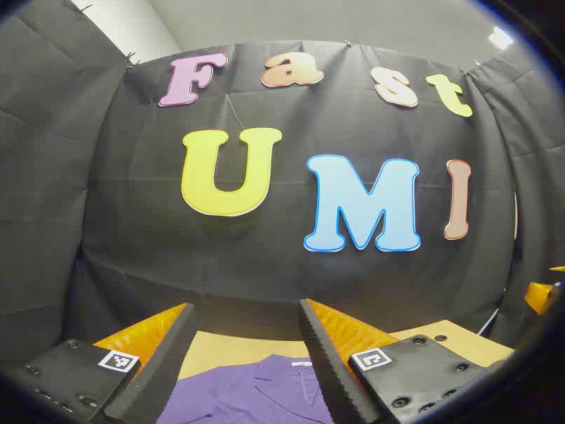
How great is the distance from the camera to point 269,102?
31.31 inches

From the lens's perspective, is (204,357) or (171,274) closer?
(204,357)

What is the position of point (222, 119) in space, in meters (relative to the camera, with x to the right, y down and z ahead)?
(-0.226, -0.417, 0.791)

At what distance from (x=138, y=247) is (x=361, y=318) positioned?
88.5 centimetres

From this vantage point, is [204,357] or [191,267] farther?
[191,267]

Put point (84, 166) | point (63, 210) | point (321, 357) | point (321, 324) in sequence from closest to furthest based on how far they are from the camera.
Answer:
point (321, 357) < point (321, 324) < point (63, 210) < point (84, 166)

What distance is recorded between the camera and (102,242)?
722 mm

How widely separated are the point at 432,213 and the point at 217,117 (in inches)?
36.34

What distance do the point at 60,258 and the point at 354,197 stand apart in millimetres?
1228

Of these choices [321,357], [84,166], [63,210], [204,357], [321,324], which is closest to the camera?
[321,357]

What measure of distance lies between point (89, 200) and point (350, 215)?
3.653 ft

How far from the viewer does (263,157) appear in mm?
753

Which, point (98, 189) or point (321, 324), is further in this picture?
point (98, 189)

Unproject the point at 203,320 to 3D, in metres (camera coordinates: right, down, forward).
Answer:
(-0.266, 0.455, 0.687)

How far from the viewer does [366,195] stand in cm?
69.4

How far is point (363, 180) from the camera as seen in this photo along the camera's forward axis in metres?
0.71

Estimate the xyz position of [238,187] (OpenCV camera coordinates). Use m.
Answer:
(-0.150, -0.093, 0.743)

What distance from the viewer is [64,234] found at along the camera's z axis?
2.062ft

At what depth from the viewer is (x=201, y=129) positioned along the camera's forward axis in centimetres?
78.6

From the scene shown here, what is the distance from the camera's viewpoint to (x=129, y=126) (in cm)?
79.9

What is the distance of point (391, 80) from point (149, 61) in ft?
4.36

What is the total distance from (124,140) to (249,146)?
611mm

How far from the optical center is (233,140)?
774 mm
